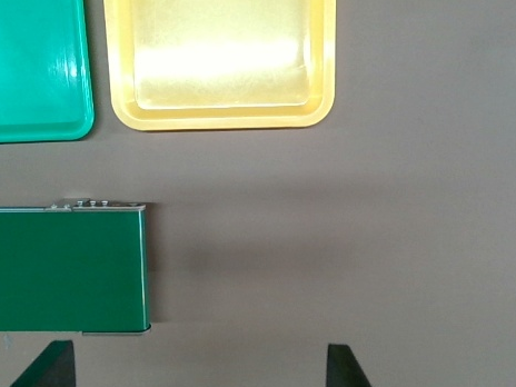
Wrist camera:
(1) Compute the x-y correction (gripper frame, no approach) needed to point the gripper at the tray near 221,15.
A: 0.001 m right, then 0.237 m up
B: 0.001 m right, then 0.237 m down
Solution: A
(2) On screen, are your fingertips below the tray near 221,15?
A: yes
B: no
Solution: A
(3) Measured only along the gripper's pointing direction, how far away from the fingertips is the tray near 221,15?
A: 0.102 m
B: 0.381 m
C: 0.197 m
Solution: B
